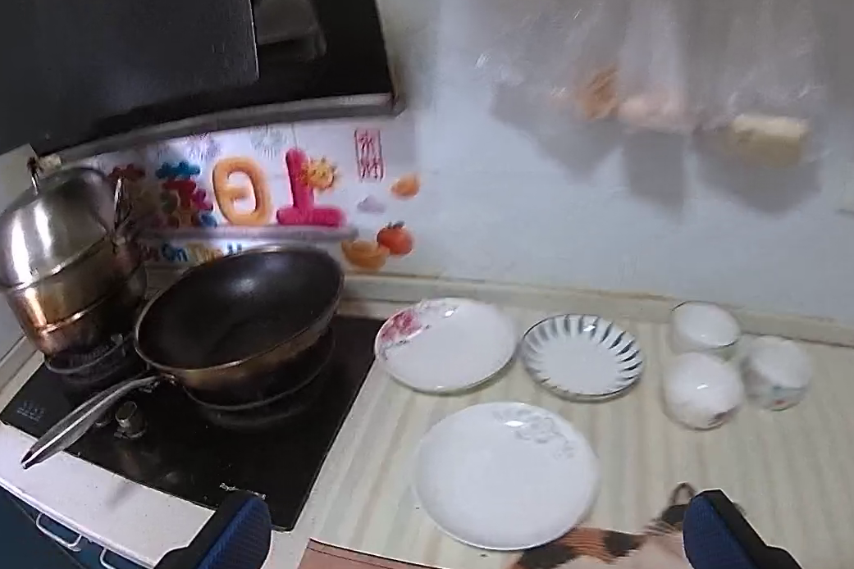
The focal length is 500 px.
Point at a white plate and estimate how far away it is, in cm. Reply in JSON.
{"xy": [507, 475], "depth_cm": 59.8}
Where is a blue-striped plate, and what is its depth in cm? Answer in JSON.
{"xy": [583, 357], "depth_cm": 76.2}
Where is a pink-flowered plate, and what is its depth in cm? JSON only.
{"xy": [445, 343], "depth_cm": 79.4}
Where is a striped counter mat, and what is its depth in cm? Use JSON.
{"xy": [760, 471], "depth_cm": 58.0}
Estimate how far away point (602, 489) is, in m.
0.578
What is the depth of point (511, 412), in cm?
65.8
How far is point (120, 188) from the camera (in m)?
0.607
